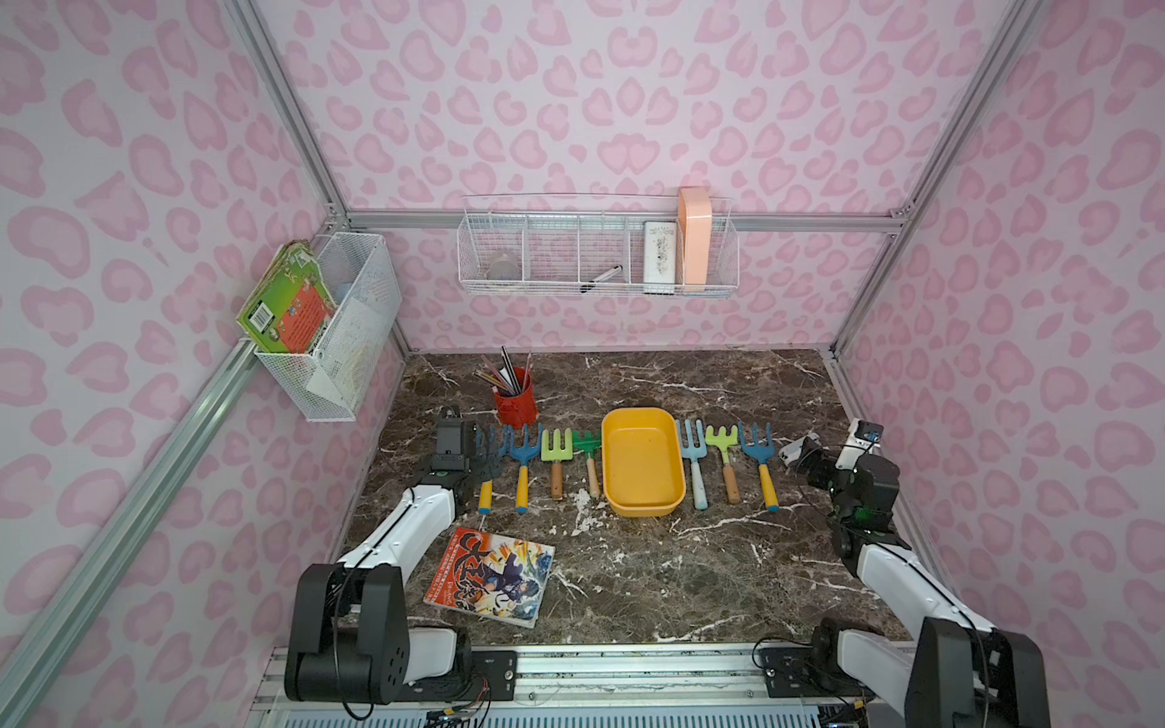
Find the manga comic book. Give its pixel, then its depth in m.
(491, 575), 0.846 m
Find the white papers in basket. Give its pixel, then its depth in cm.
(340, 374), 83.7 cm
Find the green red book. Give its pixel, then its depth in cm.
(289, 307), 73.7 cm
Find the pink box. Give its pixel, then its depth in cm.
(695, 204), 83.5 cm
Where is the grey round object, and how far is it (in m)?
(503, 268), 0.990 m
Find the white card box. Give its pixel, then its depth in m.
(659, 238), 0.935 m
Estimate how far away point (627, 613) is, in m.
0.814
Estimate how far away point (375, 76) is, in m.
0.787
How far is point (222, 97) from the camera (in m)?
0.686
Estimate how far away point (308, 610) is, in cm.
42.8
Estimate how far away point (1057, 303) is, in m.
0.694
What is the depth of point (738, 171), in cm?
92.0
